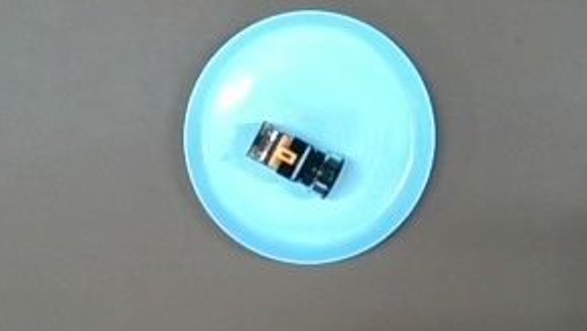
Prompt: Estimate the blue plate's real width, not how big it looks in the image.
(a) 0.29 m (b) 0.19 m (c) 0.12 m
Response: b

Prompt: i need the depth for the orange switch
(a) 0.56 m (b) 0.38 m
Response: a

